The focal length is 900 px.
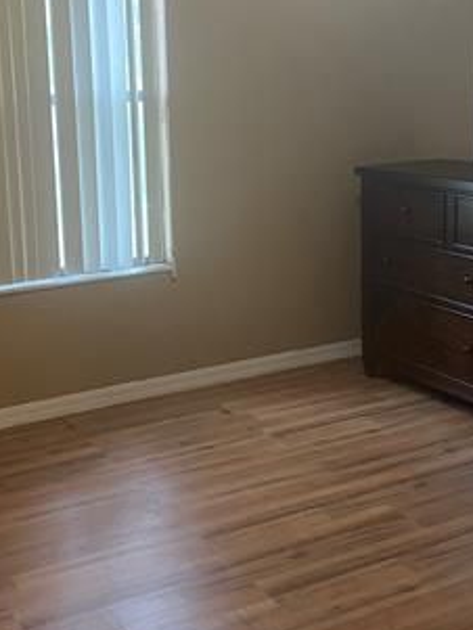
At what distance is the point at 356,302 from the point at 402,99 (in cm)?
105

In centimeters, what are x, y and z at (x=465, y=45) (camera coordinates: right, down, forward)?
(109, -129, 426)

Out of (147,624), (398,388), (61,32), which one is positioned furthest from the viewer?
(398,388)

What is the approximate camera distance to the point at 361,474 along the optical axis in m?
3.38

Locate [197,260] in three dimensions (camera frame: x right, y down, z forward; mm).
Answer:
(-178, -252, 4135)

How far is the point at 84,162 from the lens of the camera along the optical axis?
3761 millimetres

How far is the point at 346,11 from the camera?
4.25 m

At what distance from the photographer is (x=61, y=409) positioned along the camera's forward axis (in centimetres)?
394

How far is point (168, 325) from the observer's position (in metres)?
4.13

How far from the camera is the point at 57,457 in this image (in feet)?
11.6

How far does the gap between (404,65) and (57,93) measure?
5.95 feet

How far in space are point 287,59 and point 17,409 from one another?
2.00 meters

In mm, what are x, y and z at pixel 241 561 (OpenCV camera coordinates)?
(12, 732, 2809)

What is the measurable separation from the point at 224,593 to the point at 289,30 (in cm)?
257

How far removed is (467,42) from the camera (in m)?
4.25

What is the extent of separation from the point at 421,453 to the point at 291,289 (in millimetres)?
1182

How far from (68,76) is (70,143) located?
278mm

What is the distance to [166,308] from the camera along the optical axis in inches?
162

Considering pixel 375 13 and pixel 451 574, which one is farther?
pixel 375 13

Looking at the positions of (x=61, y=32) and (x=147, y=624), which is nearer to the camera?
(x=147, y=624)

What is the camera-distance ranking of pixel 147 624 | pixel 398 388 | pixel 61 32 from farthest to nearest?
pixel 398 388
pixel 61 32
pixel 147 624

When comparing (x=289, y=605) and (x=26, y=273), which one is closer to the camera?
(x=289, y=605)

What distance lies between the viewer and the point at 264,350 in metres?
4.44
